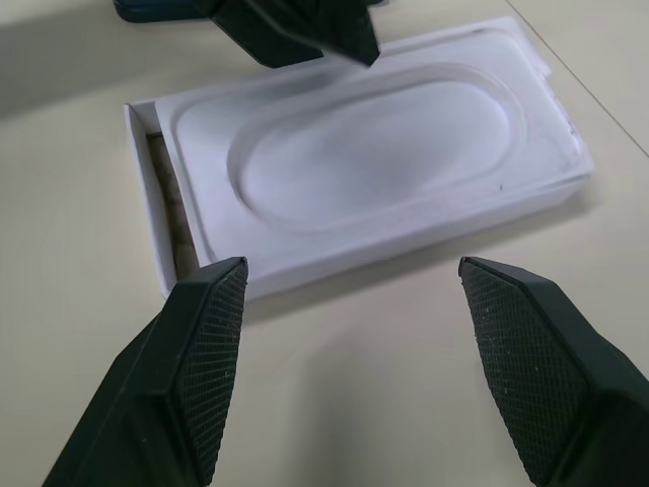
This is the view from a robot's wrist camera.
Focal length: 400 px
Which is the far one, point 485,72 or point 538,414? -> point 485,72
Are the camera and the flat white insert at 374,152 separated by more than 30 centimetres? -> No
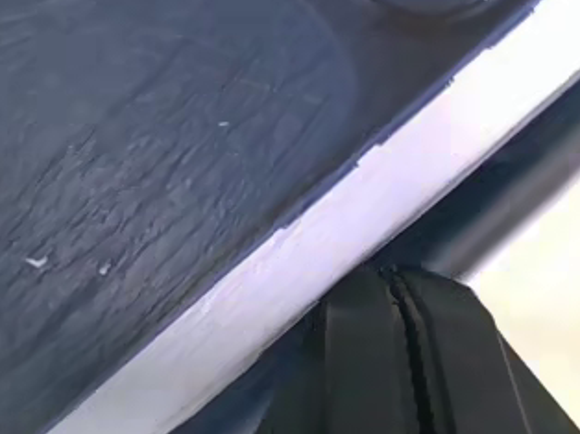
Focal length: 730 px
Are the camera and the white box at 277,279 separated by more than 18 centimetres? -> No
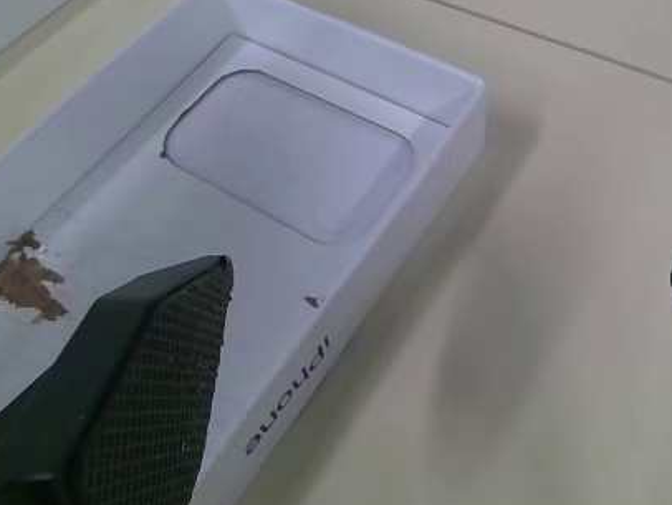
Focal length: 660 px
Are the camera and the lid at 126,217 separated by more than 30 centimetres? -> No
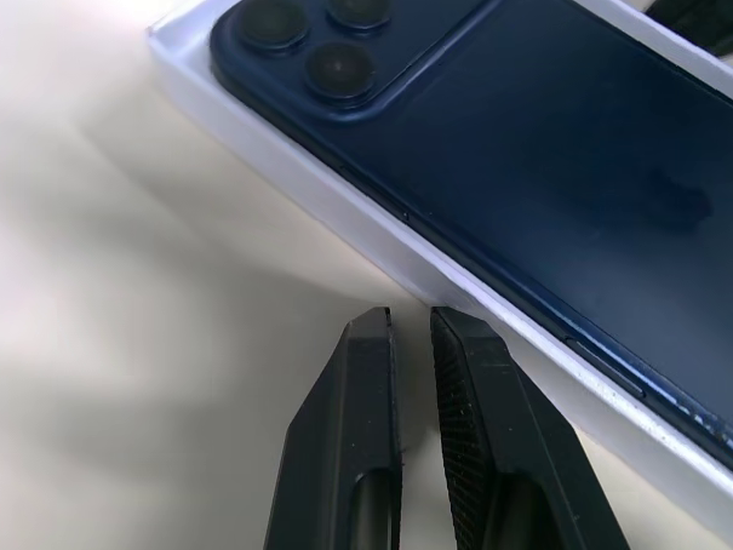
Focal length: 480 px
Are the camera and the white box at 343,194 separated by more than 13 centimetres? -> No
